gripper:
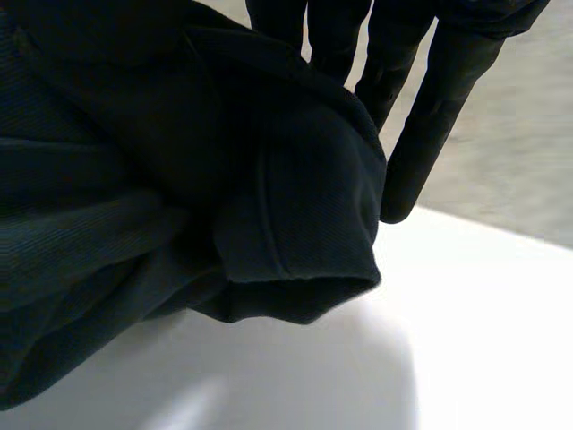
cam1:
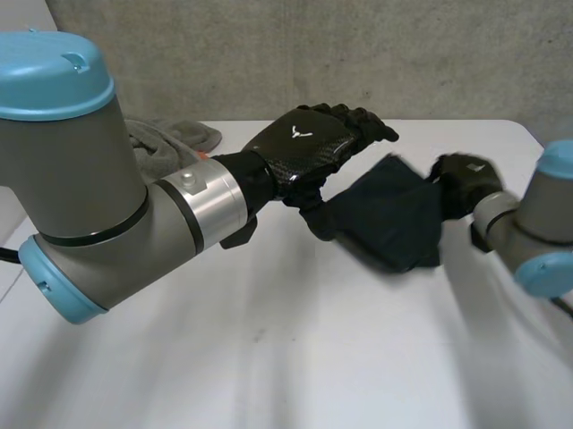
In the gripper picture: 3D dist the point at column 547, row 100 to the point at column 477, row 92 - 8.5 centimetres
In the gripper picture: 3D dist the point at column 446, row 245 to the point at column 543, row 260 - 13.9 centimetres
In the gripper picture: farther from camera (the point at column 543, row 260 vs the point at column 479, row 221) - the point at column 479, row 221
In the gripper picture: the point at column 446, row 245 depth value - 38.2 centimetres
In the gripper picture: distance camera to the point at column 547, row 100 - 45.8 centimetres
